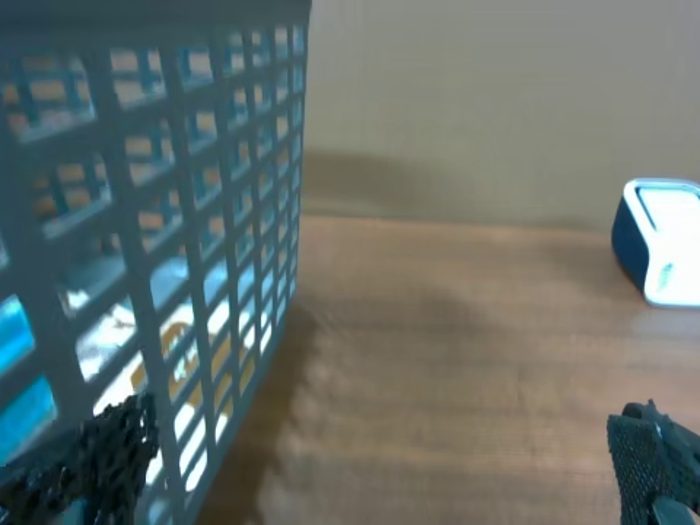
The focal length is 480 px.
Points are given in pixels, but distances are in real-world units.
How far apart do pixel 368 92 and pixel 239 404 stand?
1.290 ft

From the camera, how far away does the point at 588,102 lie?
1.709ft

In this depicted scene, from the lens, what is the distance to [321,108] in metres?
0.569

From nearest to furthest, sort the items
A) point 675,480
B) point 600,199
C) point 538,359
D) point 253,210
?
point 675,480 → point 253,210 → point 538,359 → point 600,199

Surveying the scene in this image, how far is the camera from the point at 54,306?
12.0 centimetres

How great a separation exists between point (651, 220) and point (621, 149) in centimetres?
13.4

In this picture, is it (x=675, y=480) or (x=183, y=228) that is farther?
(x=183, y=228)

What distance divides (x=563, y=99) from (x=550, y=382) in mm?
337

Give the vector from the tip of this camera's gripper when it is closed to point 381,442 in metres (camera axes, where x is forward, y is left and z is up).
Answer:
(0.216, -0.016, -0.085)

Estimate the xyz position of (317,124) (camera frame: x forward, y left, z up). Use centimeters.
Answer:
(57.9, 3.9, 16.7)

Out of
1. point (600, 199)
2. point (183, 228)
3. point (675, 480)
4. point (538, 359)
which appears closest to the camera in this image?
point (675, 480)

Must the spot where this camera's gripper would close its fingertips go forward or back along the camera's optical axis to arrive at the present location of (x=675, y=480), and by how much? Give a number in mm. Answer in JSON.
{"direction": "back", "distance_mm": 23}

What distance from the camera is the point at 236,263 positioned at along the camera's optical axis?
25.2 cm

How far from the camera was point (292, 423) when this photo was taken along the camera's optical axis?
1.073 ft

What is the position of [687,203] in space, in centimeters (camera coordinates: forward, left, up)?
(45.8, -34.5, 6.0)

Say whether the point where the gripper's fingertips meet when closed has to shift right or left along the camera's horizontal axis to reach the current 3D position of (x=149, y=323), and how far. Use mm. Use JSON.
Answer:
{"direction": "left", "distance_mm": 74}

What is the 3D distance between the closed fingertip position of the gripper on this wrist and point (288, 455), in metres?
0.232

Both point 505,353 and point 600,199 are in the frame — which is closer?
point 505,353

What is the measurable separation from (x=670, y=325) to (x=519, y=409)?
0.640ft

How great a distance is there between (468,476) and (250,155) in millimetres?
228

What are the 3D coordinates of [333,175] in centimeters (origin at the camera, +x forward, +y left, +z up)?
(61.0, 2.0, 11.1)

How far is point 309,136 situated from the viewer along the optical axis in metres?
0.588

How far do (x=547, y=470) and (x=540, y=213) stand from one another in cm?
38.3

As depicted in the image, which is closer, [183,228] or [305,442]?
[183,228]

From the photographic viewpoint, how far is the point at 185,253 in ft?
0.623

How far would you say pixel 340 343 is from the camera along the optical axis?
0.402 meters

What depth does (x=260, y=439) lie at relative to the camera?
1.039 ft
